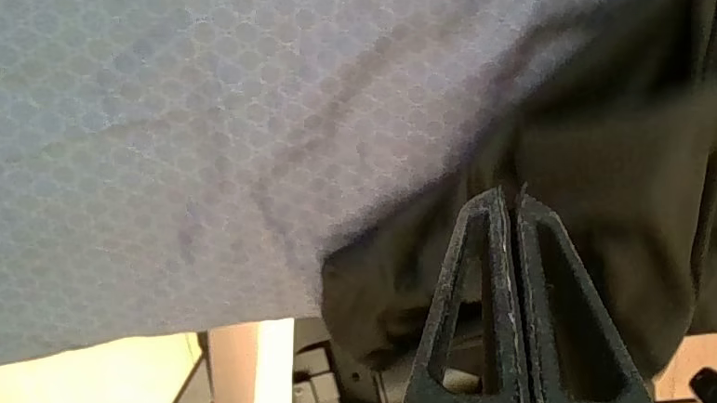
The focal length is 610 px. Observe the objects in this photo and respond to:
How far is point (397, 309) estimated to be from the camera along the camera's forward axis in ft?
0.801

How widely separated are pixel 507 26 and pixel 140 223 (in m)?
0.150

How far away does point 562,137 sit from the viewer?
0.209 m

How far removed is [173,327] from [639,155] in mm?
204

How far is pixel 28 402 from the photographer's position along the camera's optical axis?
863mm

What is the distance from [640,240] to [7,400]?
2.915ft

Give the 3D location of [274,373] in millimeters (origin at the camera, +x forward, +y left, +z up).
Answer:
(623, 82, -174)

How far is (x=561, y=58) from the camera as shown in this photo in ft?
0.733

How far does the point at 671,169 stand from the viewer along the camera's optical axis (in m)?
0.200

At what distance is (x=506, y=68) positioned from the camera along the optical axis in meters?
0.222

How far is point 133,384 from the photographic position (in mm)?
882

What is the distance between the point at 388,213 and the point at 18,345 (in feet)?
0.519

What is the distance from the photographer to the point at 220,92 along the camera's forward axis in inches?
8.40

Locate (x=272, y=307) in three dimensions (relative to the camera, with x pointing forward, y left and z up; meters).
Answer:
(0.273, 0.037, -0.047)

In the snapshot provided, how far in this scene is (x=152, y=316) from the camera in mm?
262

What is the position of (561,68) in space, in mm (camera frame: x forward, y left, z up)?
(221, -76, 50)

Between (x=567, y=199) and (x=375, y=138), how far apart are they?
0.244 ft

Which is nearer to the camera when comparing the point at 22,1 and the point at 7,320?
the point at 22,1

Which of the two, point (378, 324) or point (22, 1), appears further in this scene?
point (378, 324)

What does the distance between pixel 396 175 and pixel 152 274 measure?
101mm
